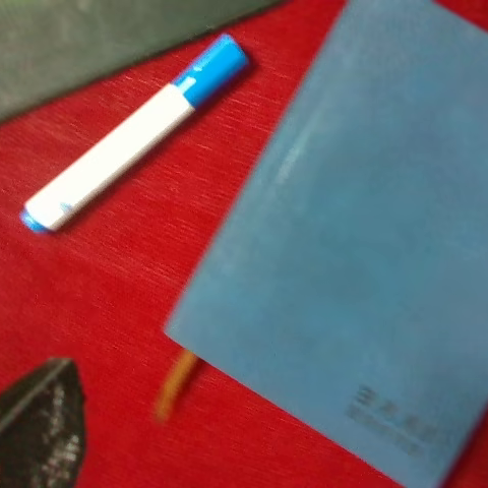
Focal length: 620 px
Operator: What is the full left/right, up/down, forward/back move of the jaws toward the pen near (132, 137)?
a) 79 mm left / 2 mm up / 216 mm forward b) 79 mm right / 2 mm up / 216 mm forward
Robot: a
